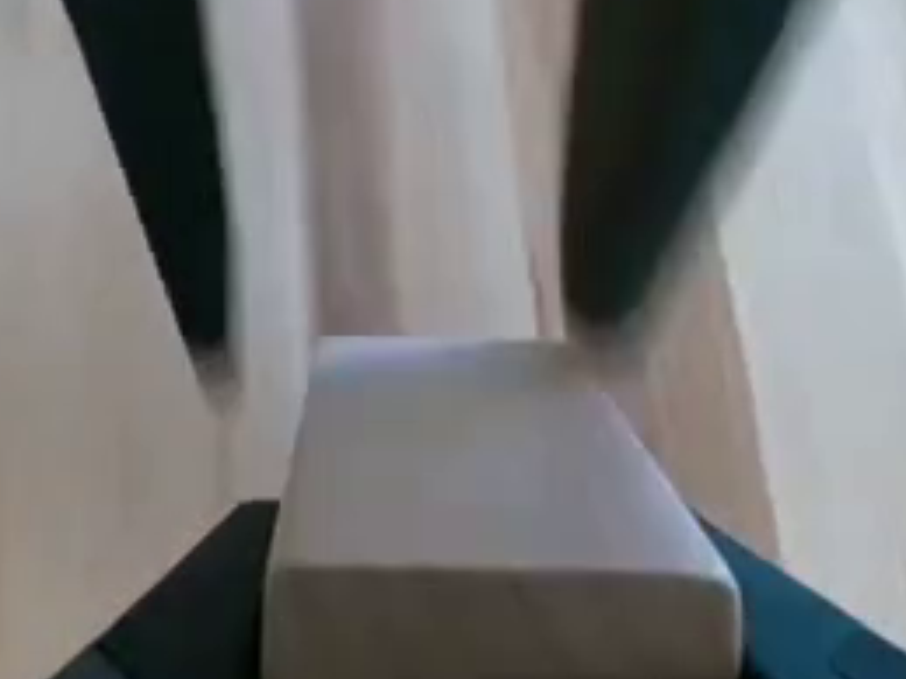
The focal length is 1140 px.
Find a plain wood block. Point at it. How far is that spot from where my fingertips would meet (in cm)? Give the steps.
Where the fingertips would meet: pixel (444, 547), depth ≈ 10.9 cm
Plain wood block: pixel (498, 617), depth ≈ 7.2 cm
Forward = object depth - fingertip depth = 7.2 - 10.9 = -3.7 cm
Right of the fingertips ≈ 0.0 cm
Down from the fingertips ≈ -0.2 cm
Total distance = √(forward² + right² + down²) = √((-3.7)² + 0.0² + (-0.2)²) = 3.7 cm
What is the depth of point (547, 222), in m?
0.232
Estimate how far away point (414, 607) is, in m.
0.072
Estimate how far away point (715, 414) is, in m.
0.224
